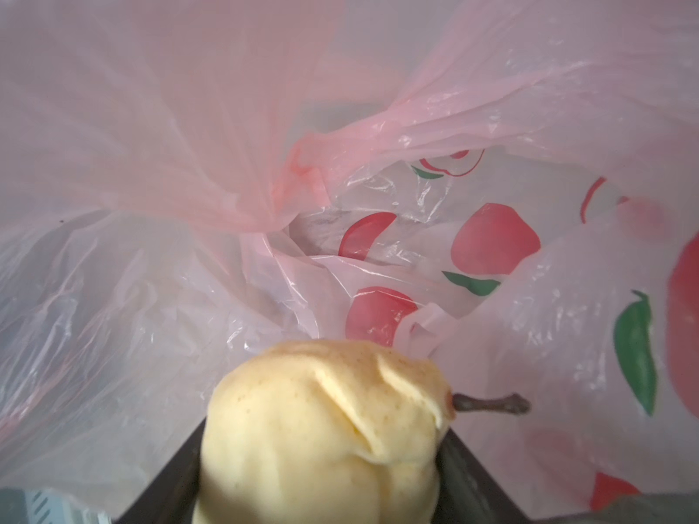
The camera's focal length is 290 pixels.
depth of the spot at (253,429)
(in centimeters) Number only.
6.9

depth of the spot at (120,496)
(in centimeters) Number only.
22.7

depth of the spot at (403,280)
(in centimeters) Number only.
22.7

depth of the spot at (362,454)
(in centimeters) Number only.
6.9

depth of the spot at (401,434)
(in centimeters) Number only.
7.2

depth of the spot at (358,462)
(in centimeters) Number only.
6.9

